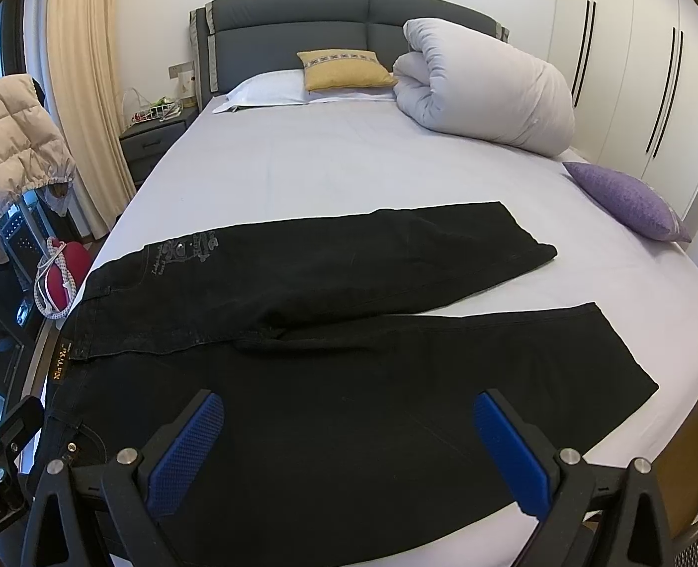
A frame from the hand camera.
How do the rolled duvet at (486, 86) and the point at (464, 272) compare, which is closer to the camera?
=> The point at (464, 272)
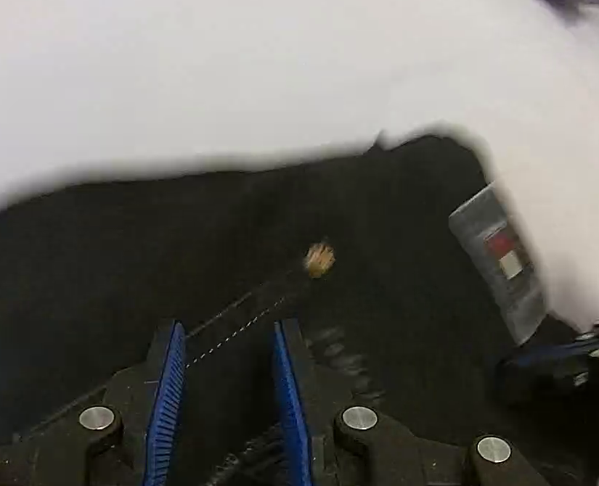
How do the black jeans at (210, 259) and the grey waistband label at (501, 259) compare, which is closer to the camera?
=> The black jeans
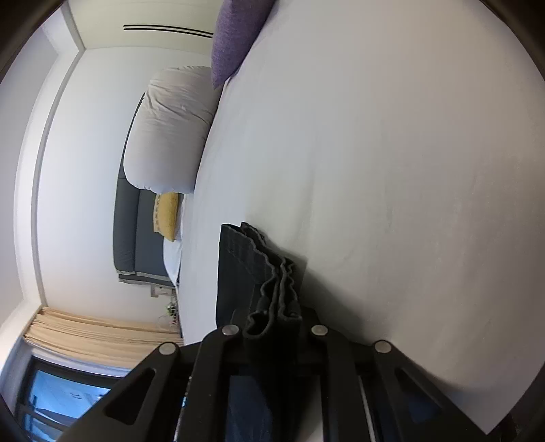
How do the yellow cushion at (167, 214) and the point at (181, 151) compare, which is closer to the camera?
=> The point at (181, 151)
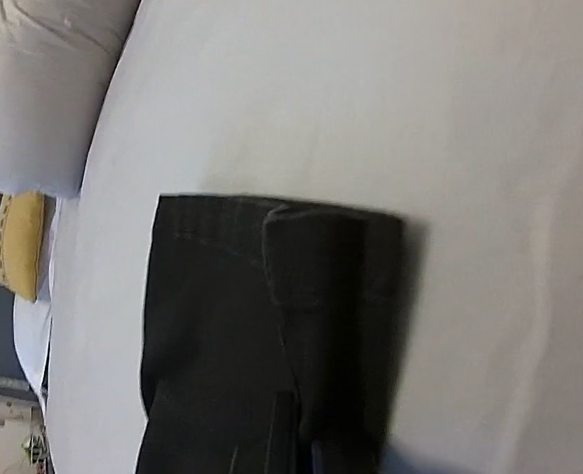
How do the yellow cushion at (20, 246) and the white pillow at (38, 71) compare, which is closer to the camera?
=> The white pillow
